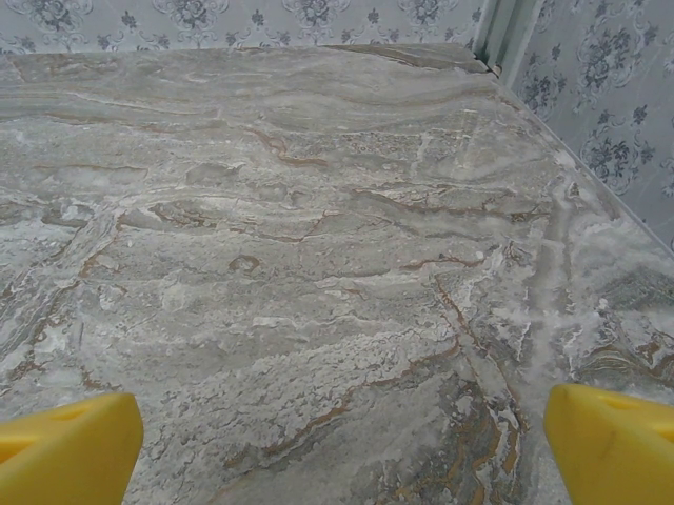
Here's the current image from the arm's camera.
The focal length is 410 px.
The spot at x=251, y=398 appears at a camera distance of 16.2 cm.
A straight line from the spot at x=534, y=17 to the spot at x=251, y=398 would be 44.9 cm long.
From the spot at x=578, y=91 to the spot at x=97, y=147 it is 39.8 cm.
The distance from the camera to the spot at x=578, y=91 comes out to 37.1 cm.
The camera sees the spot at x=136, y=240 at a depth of 21.3 cm.
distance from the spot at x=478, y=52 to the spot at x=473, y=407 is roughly 42.2 cm
